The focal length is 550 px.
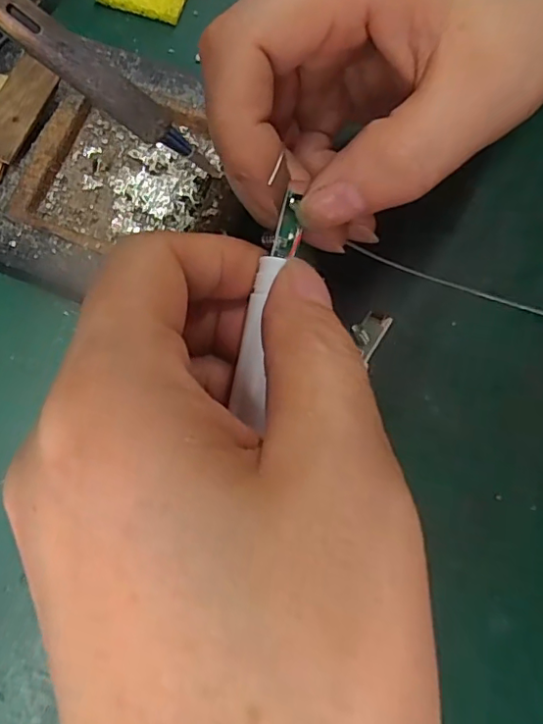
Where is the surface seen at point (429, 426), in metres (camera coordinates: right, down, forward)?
(0.049, 0.017, 0.209)

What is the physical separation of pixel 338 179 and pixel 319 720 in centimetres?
10.4

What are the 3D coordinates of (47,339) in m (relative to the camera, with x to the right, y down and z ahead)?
(-0.082, -0.009, 0.190)

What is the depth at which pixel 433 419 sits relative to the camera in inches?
8.28

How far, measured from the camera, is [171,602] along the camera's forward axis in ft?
0.275

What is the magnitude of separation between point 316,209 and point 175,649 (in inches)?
3.89

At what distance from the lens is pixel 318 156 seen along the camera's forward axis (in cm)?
17.5

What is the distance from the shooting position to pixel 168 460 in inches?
3.48

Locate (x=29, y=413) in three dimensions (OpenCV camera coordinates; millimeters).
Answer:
(-85, 16, 187)

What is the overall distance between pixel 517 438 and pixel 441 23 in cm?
13.8

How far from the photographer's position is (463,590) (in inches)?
8.00

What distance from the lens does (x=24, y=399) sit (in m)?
0.187

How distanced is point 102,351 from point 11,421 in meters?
0.110

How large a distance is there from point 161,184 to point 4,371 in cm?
8.8

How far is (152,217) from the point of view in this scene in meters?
0.195

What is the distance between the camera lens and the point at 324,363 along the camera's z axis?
11.4 cm

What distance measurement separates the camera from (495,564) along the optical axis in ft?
0.679
